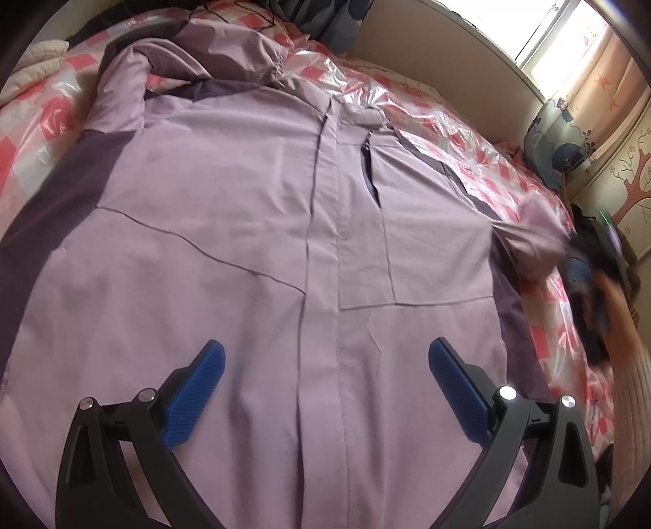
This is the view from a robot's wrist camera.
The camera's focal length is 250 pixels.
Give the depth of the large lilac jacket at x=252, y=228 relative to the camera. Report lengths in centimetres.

17.3 centimetres

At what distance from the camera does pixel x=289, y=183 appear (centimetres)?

22.4 centimetres

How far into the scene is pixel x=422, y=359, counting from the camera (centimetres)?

16.2 centimetres

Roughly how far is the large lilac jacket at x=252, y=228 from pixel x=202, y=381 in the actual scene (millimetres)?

117 millimetres

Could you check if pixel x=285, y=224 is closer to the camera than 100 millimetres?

no

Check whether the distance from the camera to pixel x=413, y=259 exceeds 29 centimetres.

no

